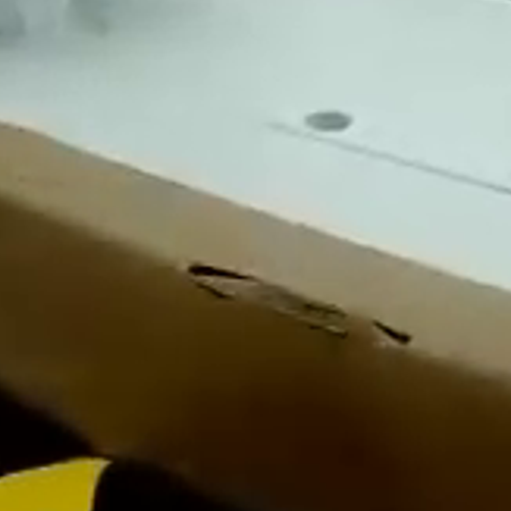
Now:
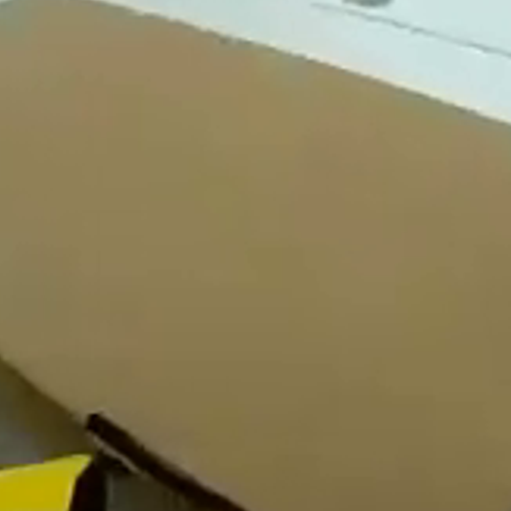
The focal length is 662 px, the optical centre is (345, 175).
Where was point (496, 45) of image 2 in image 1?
[451, 167]
